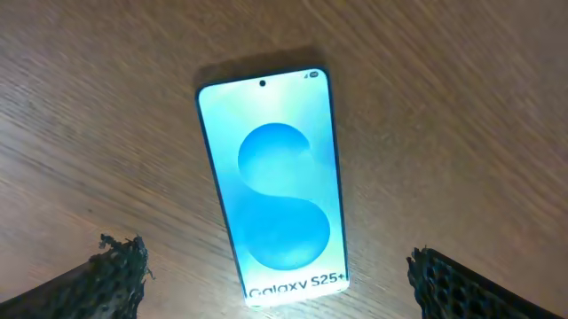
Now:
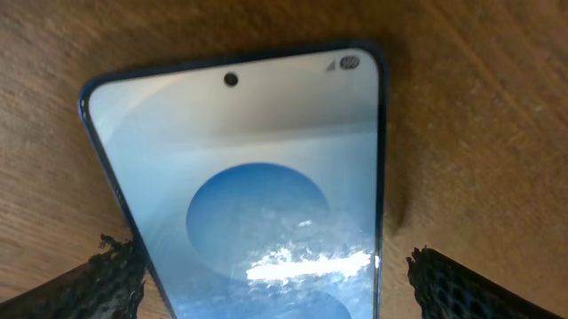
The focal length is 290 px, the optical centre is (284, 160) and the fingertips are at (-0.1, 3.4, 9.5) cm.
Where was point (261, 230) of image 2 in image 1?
[276, 165]
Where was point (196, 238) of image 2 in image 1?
[242, 167]
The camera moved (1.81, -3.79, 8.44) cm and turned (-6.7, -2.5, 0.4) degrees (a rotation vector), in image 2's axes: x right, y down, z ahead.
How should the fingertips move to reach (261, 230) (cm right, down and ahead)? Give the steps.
Same point in image 1: (276, 165)
Lens distortion: small
With the camera's turn undone = (276, 165) rotated by (6.7, 2.5, -0.4) degrees = (289, 131)
Shift in y = 131 − 230 = -99 px
Pixels from centre = 131 − 160 = -29 px
Depth = (focal length × move down − pixels from centre × move ahead) / shift = (290 × (-3.79) − (-29) × 8.44) / (-99) = (-1099.1 − (-244.76)) / (-99) = -854.34 / (-99) = 8.6 cm
Right of the camera = (x − centre x) × depth / focal length = (261 − 284) × 8.6 / 290 = -0.7 cm
Down from the camera = (y − centre y) × depth / focal length = (230 − 160) × 8.6 / 290 = 2.1 cm
From the fingertips = (right, down, depth) − fingertips = (-0.7, 2.1, 8.6) − (-0.1, 3.4, 9.5) = (-0.6, -1.3, -0.9) cm
Between the fingers? maybe
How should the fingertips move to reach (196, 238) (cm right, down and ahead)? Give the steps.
Same point in image 1: (242, 167)
Lens distortion: small
With the camera's turn undone = (242, 167) rotated by (6.7, 2.5, -0.4) degrees = (255, 133)
Shift in y = 133 − 238 = -105 px
Pixels from centre = 133 − 160 = -27 px
Depth = (focal length × move down − pixels from centre × move ahead) / shift = (290 × (-3.79) − (-27) × 8.44) / (-105) = (-1099.1 − (-227.88)) / (-105) = -871.22 / (-105) = 8.3 cm
Right of the camera = (x − centre x) × depth / focal length = (196 − 284) × 8.3 / 290 = -2.5 cm
Down from the camera = (y − centre y) × depth / focal length = (238 − 160) × 8.3 / 290 = 2.2 cm
From the fingertips = (right, down, depth) − fingertips = (-2.5, 2.2, 8.3) − (-0.1, 3.4, 9.5) = (-2.4, -1.2, -1.2) cm
Between the fingers? maybe
